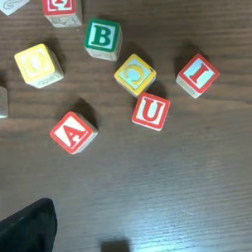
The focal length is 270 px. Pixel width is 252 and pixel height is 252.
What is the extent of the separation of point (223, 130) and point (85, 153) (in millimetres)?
147

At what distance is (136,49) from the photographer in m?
0.29

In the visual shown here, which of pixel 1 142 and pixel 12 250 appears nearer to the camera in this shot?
pixel 12 250

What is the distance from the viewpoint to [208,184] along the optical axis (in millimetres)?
279

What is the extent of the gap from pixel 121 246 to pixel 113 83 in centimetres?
17.0

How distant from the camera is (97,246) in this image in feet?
0.94

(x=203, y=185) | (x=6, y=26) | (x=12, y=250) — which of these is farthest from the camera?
(x=6, y=26)

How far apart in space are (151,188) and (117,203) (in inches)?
1.50

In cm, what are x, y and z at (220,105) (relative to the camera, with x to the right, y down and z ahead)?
(10.2, -2.2, 28.0)

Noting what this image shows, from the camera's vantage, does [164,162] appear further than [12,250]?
Yes

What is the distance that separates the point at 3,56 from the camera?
300 mm

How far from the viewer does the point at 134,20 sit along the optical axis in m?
0.29

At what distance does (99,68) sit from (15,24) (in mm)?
98

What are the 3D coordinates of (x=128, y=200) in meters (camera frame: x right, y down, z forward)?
(0.003, 0.077, 0.285)

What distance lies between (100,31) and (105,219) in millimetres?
187

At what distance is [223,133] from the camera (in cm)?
27.9

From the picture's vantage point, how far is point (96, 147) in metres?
0.29

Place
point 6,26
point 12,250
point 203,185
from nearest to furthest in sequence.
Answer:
point 12,250 → point 203,185 → point 6,26

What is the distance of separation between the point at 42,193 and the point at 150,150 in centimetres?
11.7

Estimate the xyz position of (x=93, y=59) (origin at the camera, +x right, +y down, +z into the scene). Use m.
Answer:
(-0.033, -0.070, 0.293)

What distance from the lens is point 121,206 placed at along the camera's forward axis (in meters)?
0.29

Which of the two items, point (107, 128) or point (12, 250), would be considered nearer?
point (12, 250)

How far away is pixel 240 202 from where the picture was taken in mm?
276
